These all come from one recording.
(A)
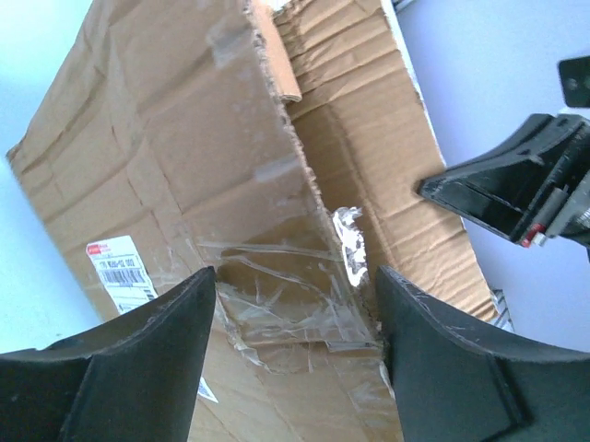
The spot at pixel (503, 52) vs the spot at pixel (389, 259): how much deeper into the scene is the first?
Estimated 44.9 cm.
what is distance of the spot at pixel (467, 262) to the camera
31.2 cm.
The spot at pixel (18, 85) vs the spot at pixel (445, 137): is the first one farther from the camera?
nope
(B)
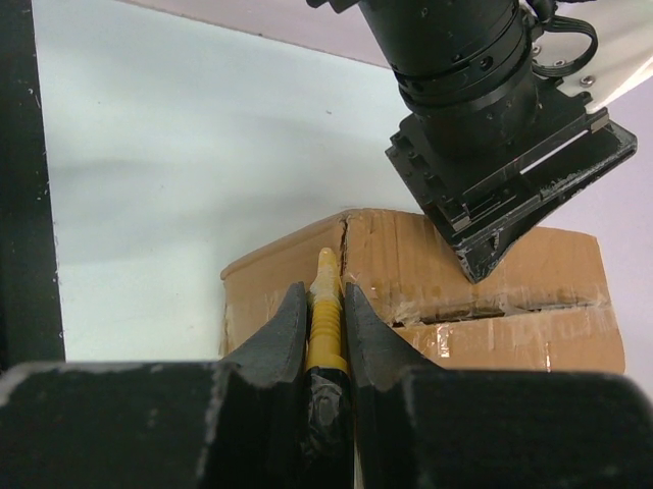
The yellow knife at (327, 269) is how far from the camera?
Looks like 14.8 cm.
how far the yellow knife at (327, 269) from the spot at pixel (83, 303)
Straight line: 27.0 cm.
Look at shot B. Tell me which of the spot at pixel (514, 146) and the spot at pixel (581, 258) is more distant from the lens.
That's the spot at pixel (581, 258).
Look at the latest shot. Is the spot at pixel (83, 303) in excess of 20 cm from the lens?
yep
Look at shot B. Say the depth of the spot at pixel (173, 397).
Its depth is about 3.3 cm.
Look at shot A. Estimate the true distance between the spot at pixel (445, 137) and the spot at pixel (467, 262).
65.6 cm
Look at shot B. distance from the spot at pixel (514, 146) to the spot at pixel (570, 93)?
Just about 3.9 cm.
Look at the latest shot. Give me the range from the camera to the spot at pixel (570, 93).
19.5 cm, roughly.
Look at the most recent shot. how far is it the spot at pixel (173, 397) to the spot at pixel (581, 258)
Straight line: 39.8 cm.
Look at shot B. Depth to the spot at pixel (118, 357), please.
About 32.5 cm from the camera.
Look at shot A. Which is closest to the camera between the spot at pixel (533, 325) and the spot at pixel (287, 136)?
The spot at pixel (287, 136), by the look of it.
